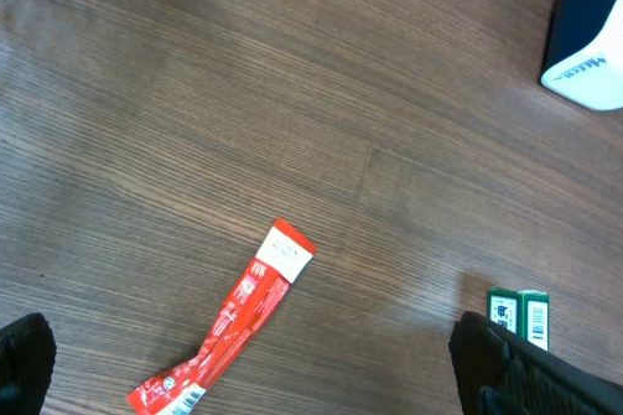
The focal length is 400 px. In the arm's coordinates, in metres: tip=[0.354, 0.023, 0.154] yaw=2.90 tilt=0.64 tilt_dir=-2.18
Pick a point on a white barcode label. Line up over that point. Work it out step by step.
White barcode label: at (539, 307)
Where the gripper would land: (183, 280)
Error right in the image ≈ 0.250 m
Error up in the image ≈ -0.019 m
Image right, in the arm's axes = (cos(yaw), sin(yaw)) = (cos(2.90), sin(2.90)) = (-0.971, 0.239)
Image up, in the arm's axes = (-sin(yaw), cos(yaw)) = (-0.239, -0.971)
Move = error right × image right + error up × image up = 0.250 × (-0.971, 0.239) + (-0.019) × (-0.239, -0.971) = (-0.238, 0.078) m
New position = tip + move = (0.354, 0.023) + (-0.238, 0.078) = (0.116, 0.101) m
Length of the move = √((-0.238)² + 0.078²) = 0.250 m
Lined up before moving (within 0.02 m)? 0.250 ≥ 0.02, so no
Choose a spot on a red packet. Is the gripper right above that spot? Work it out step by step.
Red packet: at (167, 395)
Where the gripper would land: (183, 280)
Error right in the image ≈ -0.007 m
Error up in the image ≈ -0.068 m
Image right, in the arm's axes = (cos(yaw), sin(yaw)) = (cos(2.90), sin(2.90)) = (-0.971, 0.239)
Image up, in the arm's axes = (-sin(yaw), cos(yaw)) = (-0.239, -0.971)
Move = error right × image right + error up × image up = -0.007 × (-0.971, 0.239) + (-0.068) × (-0.239, -0.971) = (0.023, 0.064) m
New position = tip + move = (0.354, 0.023) + (0.023, 0.064) = (0.377, 0.087) m
Length of the move = √(0.023² + 0.064²) = 0.068 m
Lined up (within 0.02 m)? 0.068 ≥ 0.02, so no
